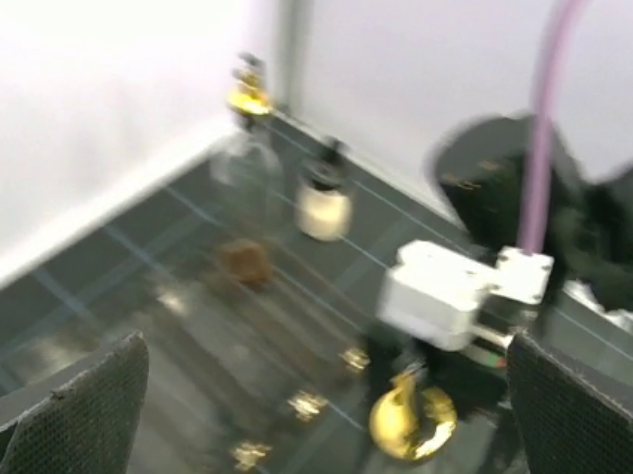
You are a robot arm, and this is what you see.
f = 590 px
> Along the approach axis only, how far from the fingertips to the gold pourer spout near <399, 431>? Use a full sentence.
The gold pourer spout near <399, 431> lies ahead of the gripper tips, along the gripper axis, by 1.6 inches.
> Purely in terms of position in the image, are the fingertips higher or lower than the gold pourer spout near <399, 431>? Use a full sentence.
In the image, the fingertips appear higher than the gold pourer spout near <399, 431>.
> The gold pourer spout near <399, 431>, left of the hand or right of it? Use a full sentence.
The gold pourer spout near <399, 431> is positioned to the gripper's right.
